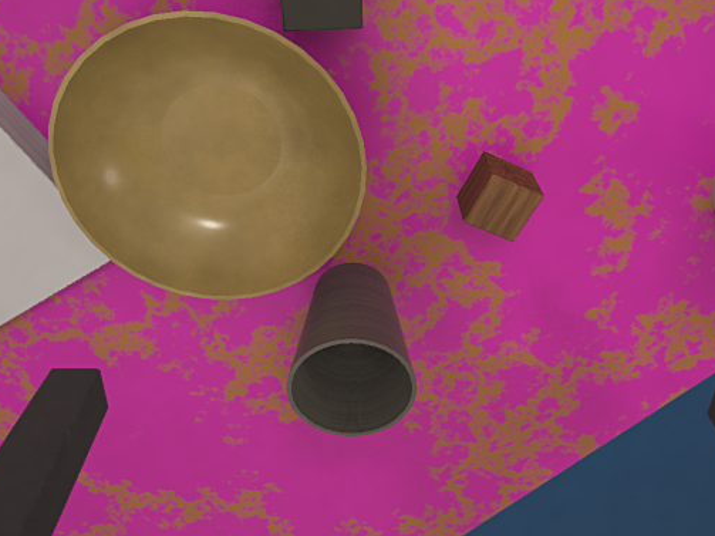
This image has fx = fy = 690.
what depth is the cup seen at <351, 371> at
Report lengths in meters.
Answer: About 0.502 meters.
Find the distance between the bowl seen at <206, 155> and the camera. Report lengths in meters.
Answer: I'd estimate 0.459 meters.
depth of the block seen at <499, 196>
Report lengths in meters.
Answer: 0.439 meters.
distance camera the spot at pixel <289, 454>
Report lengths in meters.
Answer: 0.622 meters from the camera.
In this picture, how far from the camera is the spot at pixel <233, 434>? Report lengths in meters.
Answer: It's about 0.608 meters away.
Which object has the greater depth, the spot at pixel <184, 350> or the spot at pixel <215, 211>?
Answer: The spot at pixel <184, 350> sits farther back.
